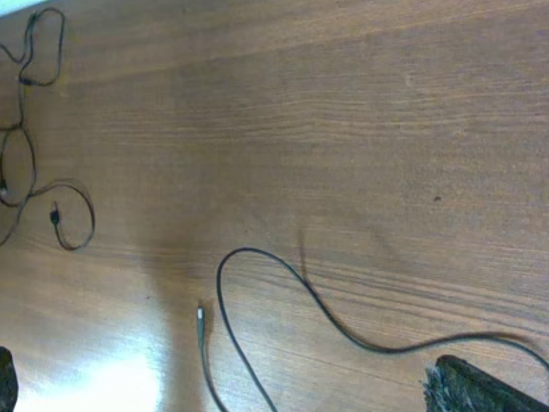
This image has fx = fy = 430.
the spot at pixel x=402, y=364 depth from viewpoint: 16.7 inches
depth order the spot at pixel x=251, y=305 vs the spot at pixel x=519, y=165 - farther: The spot at pixel x=251, y=305
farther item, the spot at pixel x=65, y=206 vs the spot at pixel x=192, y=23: The spot at pixel x=65, y=206
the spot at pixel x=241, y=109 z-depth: 20.2 inches
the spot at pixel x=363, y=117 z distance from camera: 17.7 inches
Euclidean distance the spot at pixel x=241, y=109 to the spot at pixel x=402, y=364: 12.8 inches
